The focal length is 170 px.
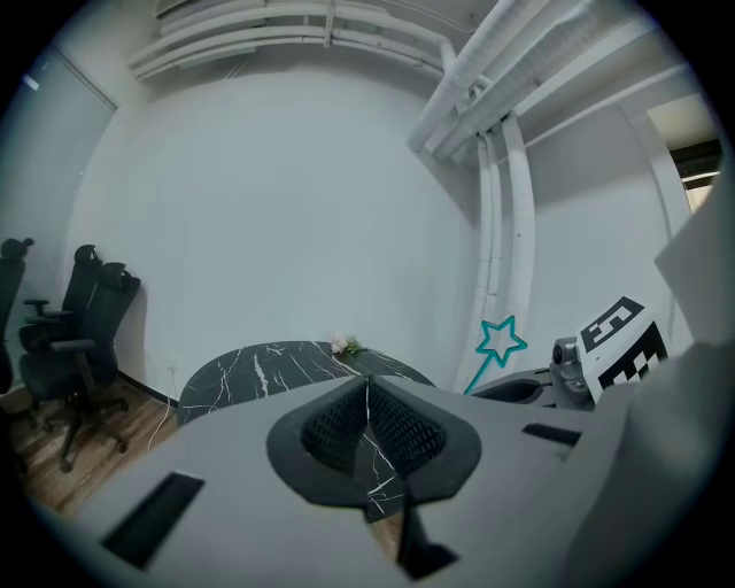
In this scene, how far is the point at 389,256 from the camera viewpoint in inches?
39.57

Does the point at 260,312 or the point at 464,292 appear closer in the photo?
the point at 260,312

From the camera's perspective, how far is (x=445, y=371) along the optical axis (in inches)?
45.96

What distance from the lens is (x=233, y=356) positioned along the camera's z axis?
0.584 meters

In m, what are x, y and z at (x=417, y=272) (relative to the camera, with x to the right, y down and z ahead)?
(0.308, -0.131, 1.054)

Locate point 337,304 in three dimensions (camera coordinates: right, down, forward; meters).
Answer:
(-0.172, 0.062, 0.951)

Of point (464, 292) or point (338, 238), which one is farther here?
point (464, 292)

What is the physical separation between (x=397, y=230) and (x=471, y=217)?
0.650 m

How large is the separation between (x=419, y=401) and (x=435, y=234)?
3.839 feet

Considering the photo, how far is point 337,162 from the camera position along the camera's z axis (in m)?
0.892

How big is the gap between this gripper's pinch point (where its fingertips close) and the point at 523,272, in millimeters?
789

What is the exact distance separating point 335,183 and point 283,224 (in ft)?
1.269

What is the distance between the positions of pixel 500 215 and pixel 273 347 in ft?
4.230

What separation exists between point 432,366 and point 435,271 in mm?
667

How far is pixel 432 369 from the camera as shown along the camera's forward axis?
3.724ft

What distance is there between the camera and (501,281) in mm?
701

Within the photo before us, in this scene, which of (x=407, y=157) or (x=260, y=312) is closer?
(x=260, y=312)

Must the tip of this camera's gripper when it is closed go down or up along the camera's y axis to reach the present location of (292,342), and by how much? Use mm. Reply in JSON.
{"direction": "down", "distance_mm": 210}

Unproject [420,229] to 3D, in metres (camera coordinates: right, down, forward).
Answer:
(0.337, -0.413, 1.042)

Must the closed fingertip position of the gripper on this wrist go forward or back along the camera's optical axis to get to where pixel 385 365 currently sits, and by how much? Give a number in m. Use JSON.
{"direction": "forward", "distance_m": 0.653}

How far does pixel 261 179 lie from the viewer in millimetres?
801

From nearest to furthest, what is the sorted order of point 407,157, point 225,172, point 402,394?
1. point 402,394
2. point 225,172
3. point 407,157

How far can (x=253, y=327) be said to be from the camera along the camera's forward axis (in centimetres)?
85.0

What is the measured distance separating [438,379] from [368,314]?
0.752 m

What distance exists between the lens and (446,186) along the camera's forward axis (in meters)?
1.076

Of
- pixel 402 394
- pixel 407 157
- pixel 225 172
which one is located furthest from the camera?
pixel 407 157

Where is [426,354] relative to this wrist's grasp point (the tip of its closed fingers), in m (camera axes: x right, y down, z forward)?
(0.391, 0.360, 1.003)
